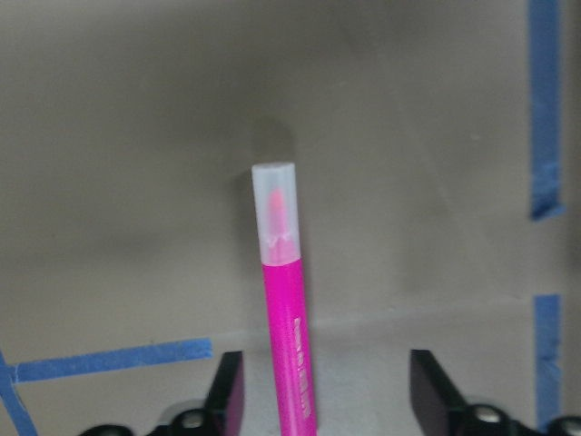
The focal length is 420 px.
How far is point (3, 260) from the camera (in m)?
0.177
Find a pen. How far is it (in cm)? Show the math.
Pixel: (289, 345)
Opposite edges: (265, 301), (304, 298)
Span in pixels = √((304 − 265)² + (301 − 298)²) = 39 px
Real span ≈ 1.6 cm
Depth = focal length × real span ÷ span in pixels = 420 × 1.6 ÷ 39 = 17.2 cm
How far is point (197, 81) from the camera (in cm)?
15.1
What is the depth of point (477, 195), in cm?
15.5
